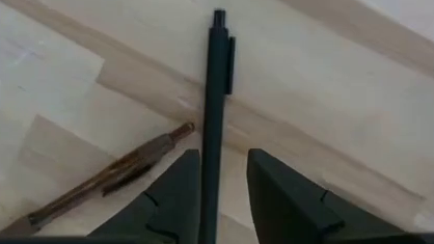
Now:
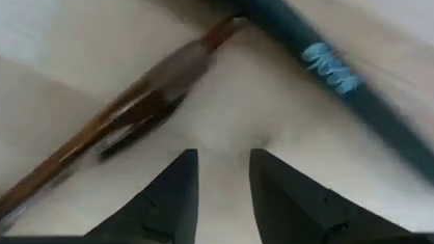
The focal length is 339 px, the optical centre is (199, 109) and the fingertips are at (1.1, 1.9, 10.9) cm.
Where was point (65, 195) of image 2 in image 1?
[79, 214]
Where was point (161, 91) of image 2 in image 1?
[144, 158]
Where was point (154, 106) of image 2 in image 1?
[139, 165]
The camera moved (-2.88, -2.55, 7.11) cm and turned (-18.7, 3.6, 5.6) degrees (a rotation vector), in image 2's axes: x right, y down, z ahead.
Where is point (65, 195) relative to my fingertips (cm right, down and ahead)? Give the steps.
In image 1: (79, 214)
Lens distortion: small
Without the rotation = (79, 214) rotated by (18.7, -3.6, -5.6) degrees = (66, 113)
Parallax in y = 113 - 195 = -82 px
Pixels from centre = 113 - 109 = 4 px
Depth = (focal length * move down - pixels from centre * move ahead) / parallax = (339 * (-2.55) - 4 * 7.11) / (-82) = (-864.45 - 28.44) / (-82) = -892.89 / (-82) = 10.9 cm
Right of the camera = (x - centre x) * depth / focal length = (65 - 199) * 10.9 / 339 = -4.3 cm
Down from the camera = (y - centre y) * depth / focal length = (195 - 109) * 10.9 / 339 = 2.8 cm
From the fingertips = (right, down, depth) - fingertips = (-4.3, 2.8, 10.9) - (1.1, 1.9, 10.9) = (-5.4, 0.9, 0.0) cm
Would closing now pinch that exact spot? no
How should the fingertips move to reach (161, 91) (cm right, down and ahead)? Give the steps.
In image 1: (144, 158)
Lens distortion: small
Without the rotation = (144, 158) rotated by (18.7, -3.6, -5.6) degrees = (121, 53)
Parallax in x = 121 - 161 = -40 px
Pixels from centre = 121 - 199 = -78 px
Depth = (focal length * move right - pixels from centre * move ahead) / parallax = (339 * (-2.88) - (-78) * 7.11) / (-40) = (-976.32 - (-554.58)) / (-40) = -421.74 / (-40) = 10.5 cm
Right of the camera = (x - centre x) * depth / focal length = (161 - 199) * 10.5 / 339 = -1.2 cm
Down from the camera = (y - centre y) * depth / focal length = (91 - 109) * 10.5 / 339 = -0.6 cm
From the fingertips = (right, down, depth) - fingertips = (-1.2, -0.6, 10.5) - (1.1, 1.9, 10.9) = (-2.3, -2.5, -0.4) cm
Would closing now pinch that exact spot? no
